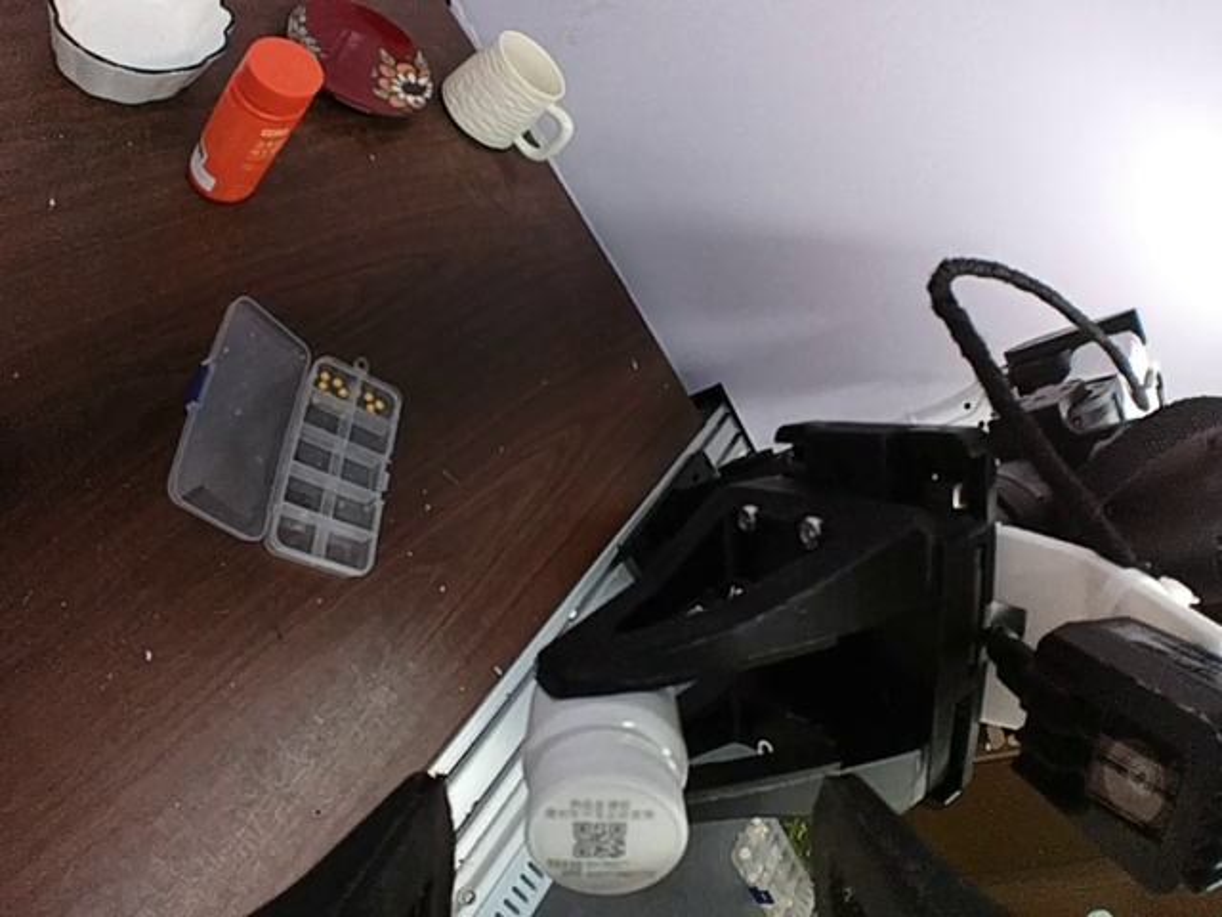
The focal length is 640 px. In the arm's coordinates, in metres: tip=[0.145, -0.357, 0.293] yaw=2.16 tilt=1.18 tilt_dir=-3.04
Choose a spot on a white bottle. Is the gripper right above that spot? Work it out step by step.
White bottle: at (604, 755)
Spot straight below the gripper: (635, 811)
Error right in the image ≈ -0.008 m
Error up in the image ≈ 0.009 m
Image right, in the arm's axes = (cos(yaw), sin(yaw)) = (cos(2.16), sin(2.16)) = (-0.556, 0.831)
Image up, in the arm's axes = (-sin(yaw), cos(yaw)) = (-0.831, -0.556)
Move = error right × image right + error up × image up = -0.008 × (-0.556, 0.831) + 0.009 × (-0.831, -0.556) = (-0.003, -0.012) m
New position = tip + move = (0.145, -0.357) + (-0.003, -0.012) = (0.142, -0.369) m
Distance to move = √((-0.003)² + (-0.012)²) = 0.012 m
Lined up (within 0.02 m)? 0.012 < 0.02, so yes
